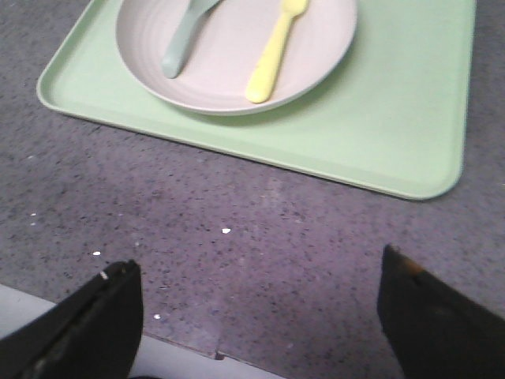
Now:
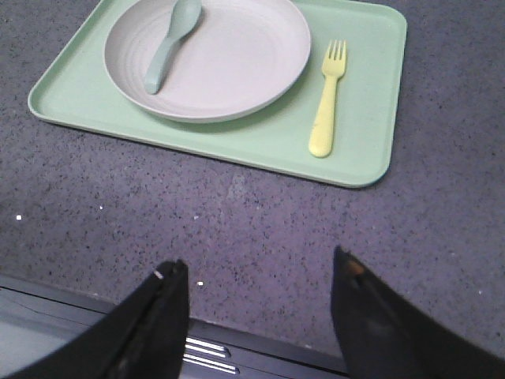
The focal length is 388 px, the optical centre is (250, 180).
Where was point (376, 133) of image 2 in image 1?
[443, 128]
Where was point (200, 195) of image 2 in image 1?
[231, 203]
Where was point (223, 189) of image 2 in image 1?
[257, 197]
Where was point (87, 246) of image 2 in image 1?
[105, 262]
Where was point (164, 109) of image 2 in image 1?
[185, 98]
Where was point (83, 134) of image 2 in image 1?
[98, 127]
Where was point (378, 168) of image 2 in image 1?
[445, 174]
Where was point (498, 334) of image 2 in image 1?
out of view
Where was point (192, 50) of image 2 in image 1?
[221, 24]
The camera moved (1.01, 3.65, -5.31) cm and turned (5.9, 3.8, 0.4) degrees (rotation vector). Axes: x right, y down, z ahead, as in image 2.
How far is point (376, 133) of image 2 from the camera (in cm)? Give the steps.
In image 1: (443, 128)
Lens distortion: small
With the camera's turn undone = (443, 128) rotated by (-5.9, -3.8, -0.4) degrees = (410, 168)
Shift in y = 168 − 133 = 35 px
Pixels from centre = 168 − 180 = -12 px
Depth = (focal length × move down − pixels from centre × move ahead) / shift = (388 × 3.65 − (-12) × (-5.31)) / 35 = (1416.2 − 63.72) / 35 = 1352.48 / 35 = 38.6 cm
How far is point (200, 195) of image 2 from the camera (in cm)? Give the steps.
In image 1: (231, 203)
Lens distortion: small
With the camera's turn undone = (231, 203) rotated by (-5.9, -3.8, -0.4) degrees = (205, 244)
Shift in y = 244 − 195 = 49 px
Pixels from centre = 244 − 180 = 64 px
Depth = (focal length × move down − pixels from centre × move ahead) / shift = (388 × 3.65 − 64 × (-5.31)) / 49 = (1416.2 − (-339.84)) / 49 = 1756.04 / 49 = 35.8 cm
